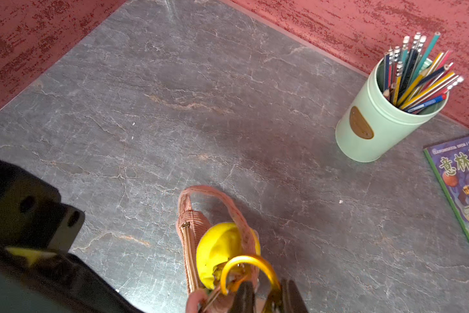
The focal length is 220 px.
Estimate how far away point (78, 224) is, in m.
0.113
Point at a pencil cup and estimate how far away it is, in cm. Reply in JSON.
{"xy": [374, 126], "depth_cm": 33.1}
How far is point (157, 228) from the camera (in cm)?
37.4
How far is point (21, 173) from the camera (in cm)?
8.6
